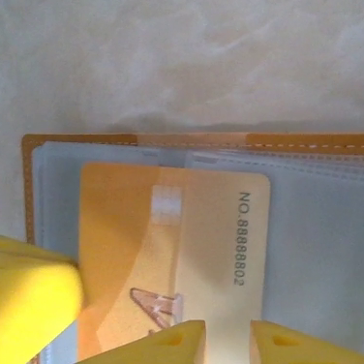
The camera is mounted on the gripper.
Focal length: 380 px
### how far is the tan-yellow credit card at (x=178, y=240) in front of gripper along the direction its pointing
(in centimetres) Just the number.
2.2

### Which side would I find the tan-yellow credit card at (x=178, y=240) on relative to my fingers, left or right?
left

